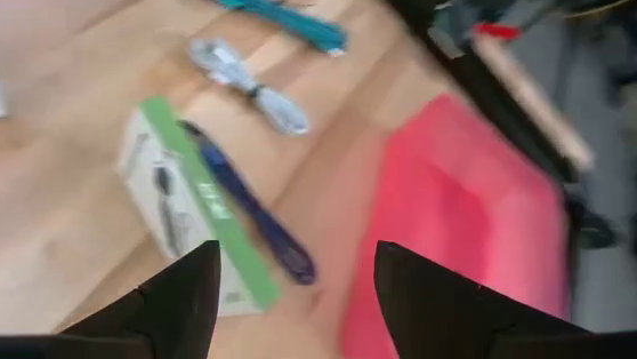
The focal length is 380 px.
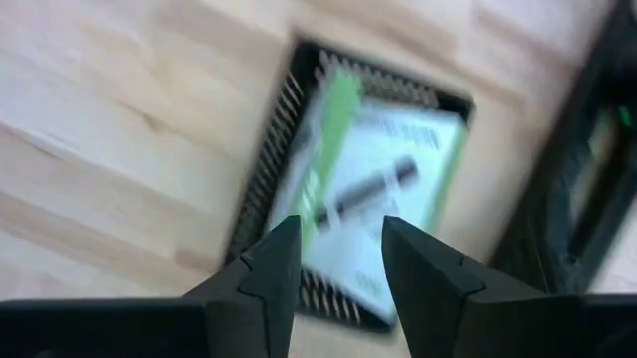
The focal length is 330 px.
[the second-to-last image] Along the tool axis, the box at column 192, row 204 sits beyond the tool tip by 7 cm.
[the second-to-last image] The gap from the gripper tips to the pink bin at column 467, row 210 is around 38 cm.
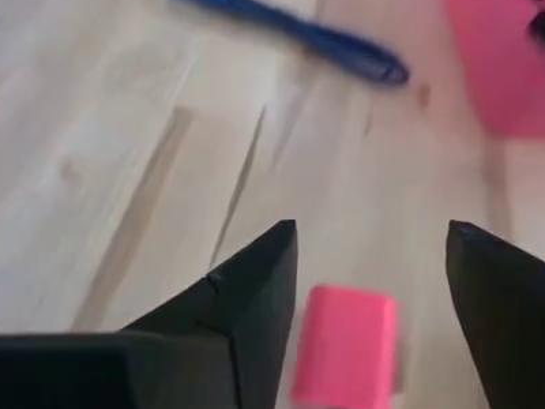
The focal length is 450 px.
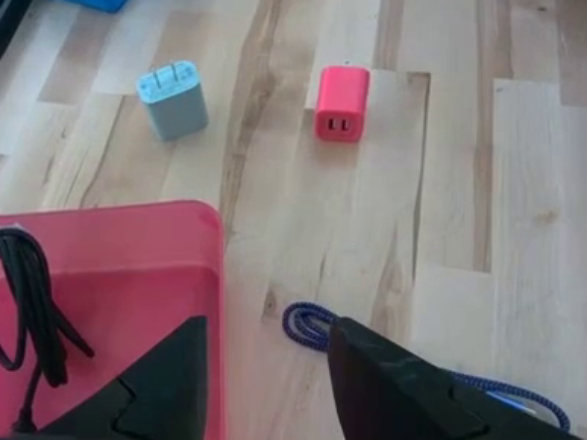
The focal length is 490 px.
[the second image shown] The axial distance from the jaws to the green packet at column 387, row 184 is 7 cm.
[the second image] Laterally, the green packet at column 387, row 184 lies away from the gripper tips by 3 cm right.
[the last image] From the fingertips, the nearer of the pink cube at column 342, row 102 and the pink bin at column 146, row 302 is the pink bin.
